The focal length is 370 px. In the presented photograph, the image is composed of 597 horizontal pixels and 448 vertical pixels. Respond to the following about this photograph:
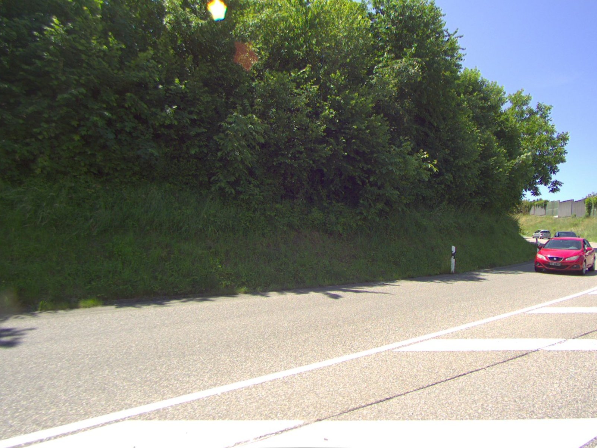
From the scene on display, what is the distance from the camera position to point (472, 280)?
10.9 meters

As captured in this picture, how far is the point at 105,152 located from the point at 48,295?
451 centimetres

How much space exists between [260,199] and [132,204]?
4.06 metres

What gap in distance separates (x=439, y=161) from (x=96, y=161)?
16.7 metres

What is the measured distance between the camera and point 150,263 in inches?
344

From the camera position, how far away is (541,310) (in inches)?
267

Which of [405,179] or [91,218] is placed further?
[405,179]

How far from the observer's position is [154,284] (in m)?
8.25

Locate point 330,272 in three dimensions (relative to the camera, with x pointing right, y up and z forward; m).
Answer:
(0.99, -1.42, 11.27)

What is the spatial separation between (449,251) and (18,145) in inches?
552

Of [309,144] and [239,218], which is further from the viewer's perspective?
[309,144]

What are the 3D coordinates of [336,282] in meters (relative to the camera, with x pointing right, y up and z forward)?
(1.07, -1.58, 10.25)

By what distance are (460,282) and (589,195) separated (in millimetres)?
73910

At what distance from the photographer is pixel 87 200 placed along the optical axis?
30.4ft

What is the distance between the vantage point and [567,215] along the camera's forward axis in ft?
236

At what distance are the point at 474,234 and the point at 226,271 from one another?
613 inches

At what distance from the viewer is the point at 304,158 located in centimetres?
1265

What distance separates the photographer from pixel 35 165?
926 centimetres

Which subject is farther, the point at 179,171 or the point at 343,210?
the point at 343,210

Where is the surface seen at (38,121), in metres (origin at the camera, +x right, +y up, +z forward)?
(-6.09, 2.31, 8.80)

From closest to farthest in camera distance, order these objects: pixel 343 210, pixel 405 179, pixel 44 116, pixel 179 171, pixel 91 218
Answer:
pixel 91 218 → pixel 44 116 → pixel 179 171 → pixel 343 210 → pixel 405 179

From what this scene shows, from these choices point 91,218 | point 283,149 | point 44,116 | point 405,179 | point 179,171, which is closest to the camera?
point 91,218

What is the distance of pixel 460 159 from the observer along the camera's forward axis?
19.2 meters
